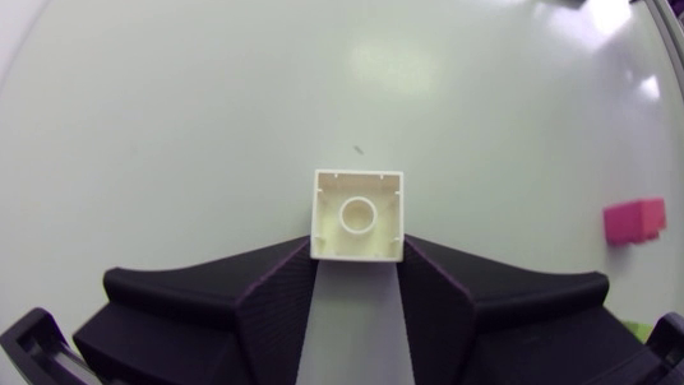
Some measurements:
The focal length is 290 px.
Operator: How far from the camera would you say pixel x=545, y=240 is? No need to be exact.
Robot: 116mm.
Operator: Say the depth of pixel x=234, y=144. No need to be exact.
Robot: 130mm.
Operator: Could you tell me how far apart pixel x=545, y=240 and pixel x=480, y=121 really are? No need to be exact.
Robot: 69mm.
Operator: depth from camera for pixel x=503, y=91
No need to be exact.
Robot: 131mm.
Operator: Work out how far pixel x=539, y=194 is from pixel x=176, y=214. No need to be exact.
Robot: 178mm.
Operator: please estimate depth for pixel x=176, y=214
No need to be exact.
Robot: 125mm.
Operator: Estimate the camera's range to pixel x=539, y=194. No need to be exact.
Robot: 120mm.
